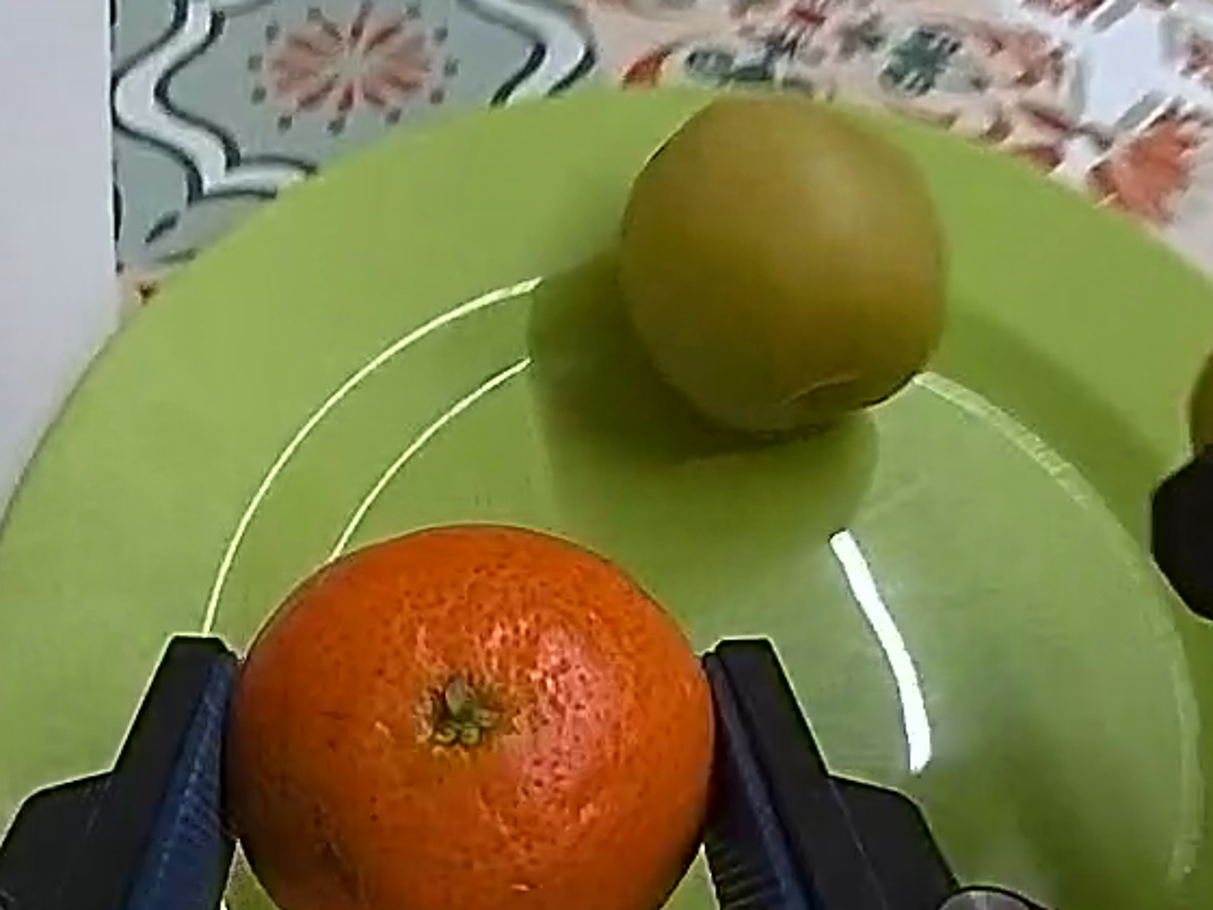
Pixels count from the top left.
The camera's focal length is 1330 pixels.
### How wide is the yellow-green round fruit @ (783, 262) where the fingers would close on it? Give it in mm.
Approx. 49 mm.

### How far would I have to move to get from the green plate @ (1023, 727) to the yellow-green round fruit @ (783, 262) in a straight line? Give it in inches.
Approx. 3.1 in.

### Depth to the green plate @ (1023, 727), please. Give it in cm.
Approx. 17.8 cm.

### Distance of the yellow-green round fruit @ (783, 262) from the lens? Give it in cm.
Approx. 17.8 cm.

